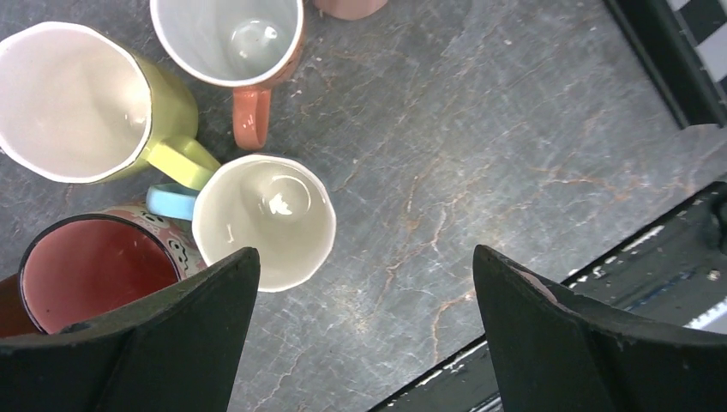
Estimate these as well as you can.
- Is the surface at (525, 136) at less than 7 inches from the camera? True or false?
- false
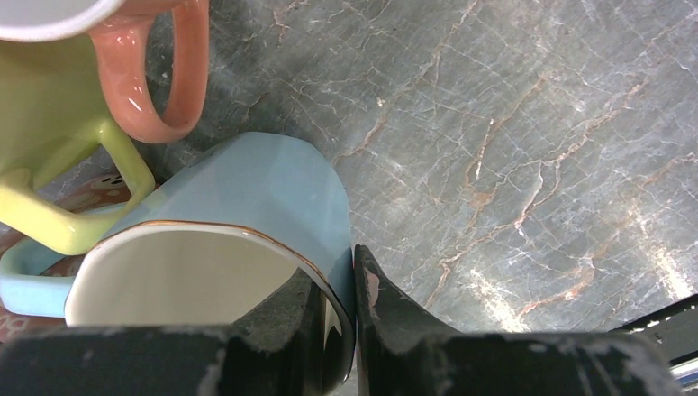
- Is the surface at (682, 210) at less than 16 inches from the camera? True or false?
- true
